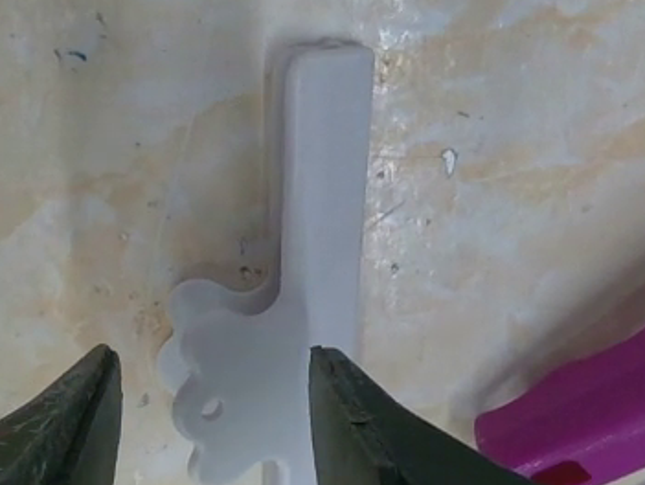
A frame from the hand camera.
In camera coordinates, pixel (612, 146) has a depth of 17.0 cm.
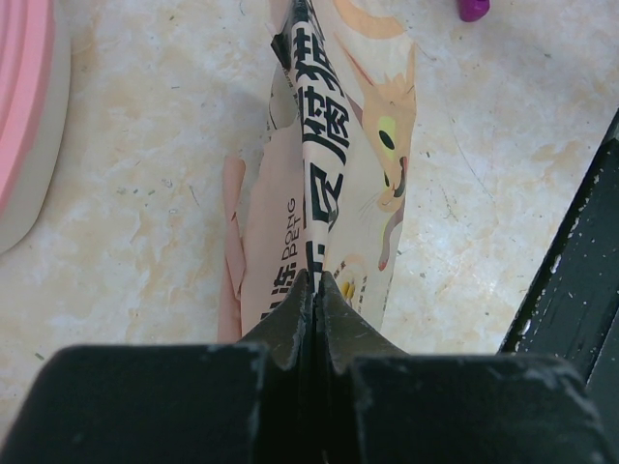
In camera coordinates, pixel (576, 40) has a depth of 38.0 cm.
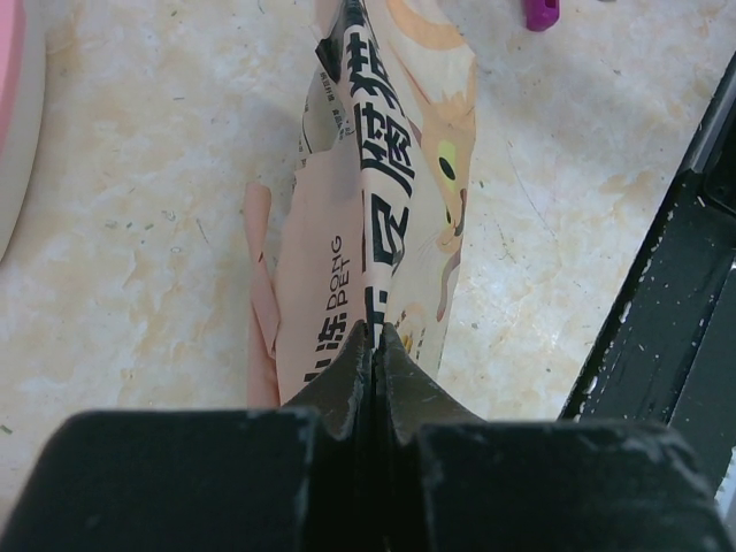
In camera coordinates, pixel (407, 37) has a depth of 20.4 cm.
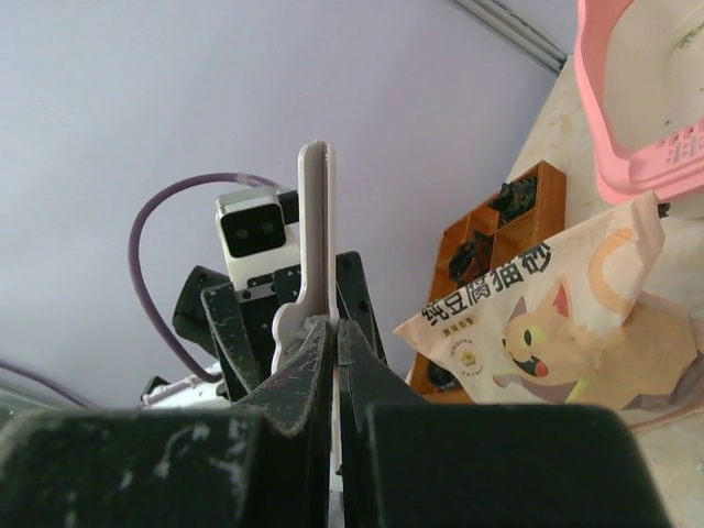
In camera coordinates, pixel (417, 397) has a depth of 8.2 cm.
